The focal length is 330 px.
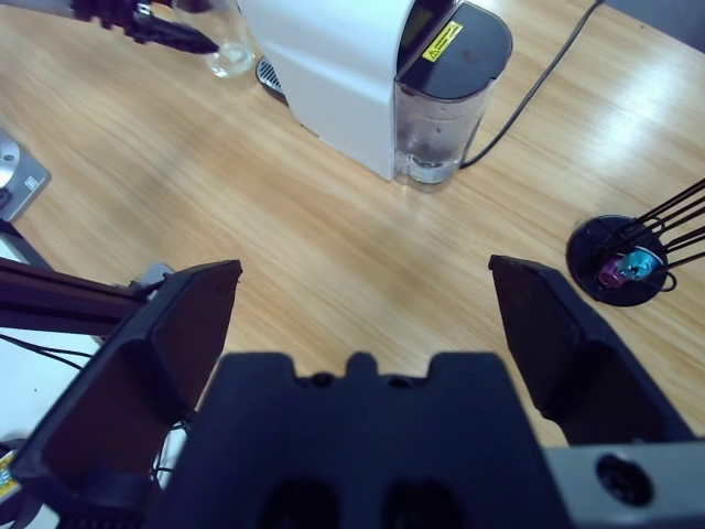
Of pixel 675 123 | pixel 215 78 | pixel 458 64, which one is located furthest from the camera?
pixel 215 78

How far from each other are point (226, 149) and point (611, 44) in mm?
573

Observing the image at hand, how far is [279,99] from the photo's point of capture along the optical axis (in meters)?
0.48

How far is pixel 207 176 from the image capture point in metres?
0.47

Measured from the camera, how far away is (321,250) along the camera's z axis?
428mm

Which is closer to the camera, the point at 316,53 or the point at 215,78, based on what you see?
the point at 316,53

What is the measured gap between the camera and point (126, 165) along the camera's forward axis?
0.49 meters

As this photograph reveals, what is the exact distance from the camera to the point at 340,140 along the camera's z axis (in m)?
0.43

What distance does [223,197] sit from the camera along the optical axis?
460 millimetres

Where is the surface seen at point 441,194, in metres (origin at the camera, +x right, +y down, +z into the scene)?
(0.105, -0.111, 0.429)

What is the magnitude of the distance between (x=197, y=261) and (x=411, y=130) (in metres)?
0.32

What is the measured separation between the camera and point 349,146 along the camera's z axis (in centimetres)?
42.3

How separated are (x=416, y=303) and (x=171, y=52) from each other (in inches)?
22.39

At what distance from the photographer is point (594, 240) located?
38.4 centimetres

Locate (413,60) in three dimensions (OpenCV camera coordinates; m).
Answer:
(0.045, -0.188, 0.279)

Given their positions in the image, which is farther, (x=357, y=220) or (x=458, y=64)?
(x=357, y=220)

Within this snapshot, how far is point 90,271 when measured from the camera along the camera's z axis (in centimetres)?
45.5

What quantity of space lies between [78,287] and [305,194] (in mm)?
268

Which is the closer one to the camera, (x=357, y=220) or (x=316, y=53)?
(x=316, y=53)

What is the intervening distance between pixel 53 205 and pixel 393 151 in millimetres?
519

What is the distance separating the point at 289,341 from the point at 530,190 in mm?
360

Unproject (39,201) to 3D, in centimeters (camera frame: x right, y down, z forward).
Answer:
(-49.8, -12.1, 49.2)

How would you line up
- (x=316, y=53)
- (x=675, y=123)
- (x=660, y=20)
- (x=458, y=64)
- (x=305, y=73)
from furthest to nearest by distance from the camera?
(x=660, y=20) > (x=675, y=123) > (x=305, y=73) > (x=316, y=53) > (x=458, y=64)
